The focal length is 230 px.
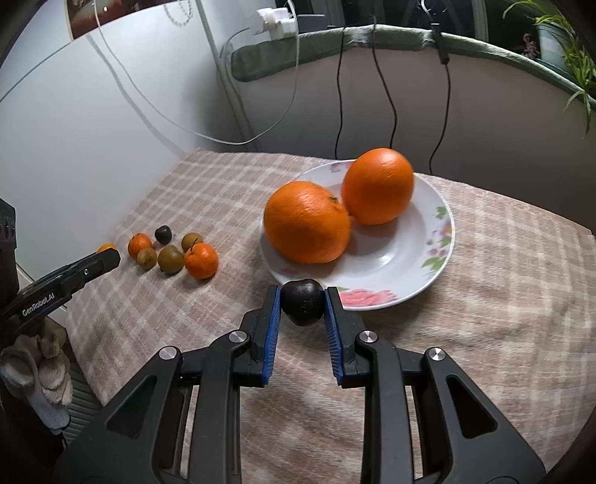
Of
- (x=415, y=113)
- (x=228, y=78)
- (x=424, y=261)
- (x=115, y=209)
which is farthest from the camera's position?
(x=228, y=78)

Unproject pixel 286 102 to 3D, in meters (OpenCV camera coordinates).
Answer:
(-0.028, -0.288, 0.440)

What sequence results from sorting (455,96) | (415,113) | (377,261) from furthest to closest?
(415,113)
(455,96)
(377,261)

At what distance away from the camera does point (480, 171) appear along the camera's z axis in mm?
315

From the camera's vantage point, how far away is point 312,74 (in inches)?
14.09

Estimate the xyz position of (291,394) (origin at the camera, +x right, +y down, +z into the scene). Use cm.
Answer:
(-0.6, 11.4, 13.7)

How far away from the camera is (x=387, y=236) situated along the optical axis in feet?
0.686

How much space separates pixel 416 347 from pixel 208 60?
647mm

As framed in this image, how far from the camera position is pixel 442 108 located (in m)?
0.282

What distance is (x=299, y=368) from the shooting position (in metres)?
0.150

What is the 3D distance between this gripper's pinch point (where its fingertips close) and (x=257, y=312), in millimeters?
37

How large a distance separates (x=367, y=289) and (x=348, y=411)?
92mm

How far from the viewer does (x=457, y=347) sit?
0.130 metres

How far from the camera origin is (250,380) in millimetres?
65

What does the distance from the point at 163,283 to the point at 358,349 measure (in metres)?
0.240

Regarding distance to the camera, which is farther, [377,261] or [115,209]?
[115,209]

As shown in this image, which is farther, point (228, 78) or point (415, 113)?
point (228, 78)

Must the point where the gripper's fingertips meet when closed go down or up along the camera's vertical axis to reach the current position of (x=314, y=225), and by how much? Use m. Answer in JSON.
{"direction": "up", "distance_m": 0.043}

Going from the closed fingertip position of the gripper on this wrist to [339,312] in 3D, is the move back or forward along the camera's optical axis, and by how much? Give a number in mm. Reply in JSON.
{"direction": "back", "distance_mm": 34}

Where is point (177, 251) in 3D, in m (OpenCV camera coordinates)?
(-0.143, 0.019, 0.240)

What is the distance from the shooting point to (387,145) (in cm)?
39.3

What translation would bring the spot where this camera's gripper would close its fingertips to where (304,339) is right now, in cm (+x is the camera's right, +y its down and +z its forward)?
(0.3, 4.5, 3.8)

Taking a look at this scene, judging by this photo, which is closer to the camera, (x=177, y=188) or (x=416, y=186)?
(x=416, y=186)

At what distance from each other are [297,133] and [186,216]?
0.317m

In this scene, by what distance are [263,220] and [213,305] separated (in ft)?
0.320

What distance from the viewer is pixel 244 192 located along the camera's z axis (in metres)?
0.313

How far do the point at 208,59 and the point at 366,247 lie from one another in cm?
55.4
